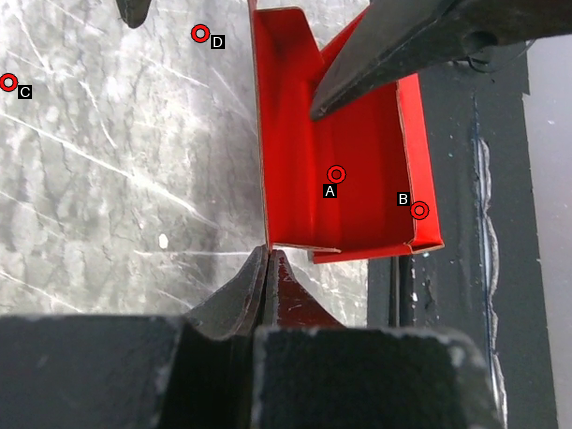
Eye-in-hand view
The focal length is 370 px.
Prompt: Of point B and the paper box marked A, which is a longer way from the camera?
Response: paper box marked A

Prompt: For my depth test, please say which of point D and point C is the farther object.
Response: point D

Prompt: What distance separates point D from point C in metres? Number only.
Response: 0.120

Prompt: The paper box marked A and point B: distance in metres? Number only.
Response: 0.071

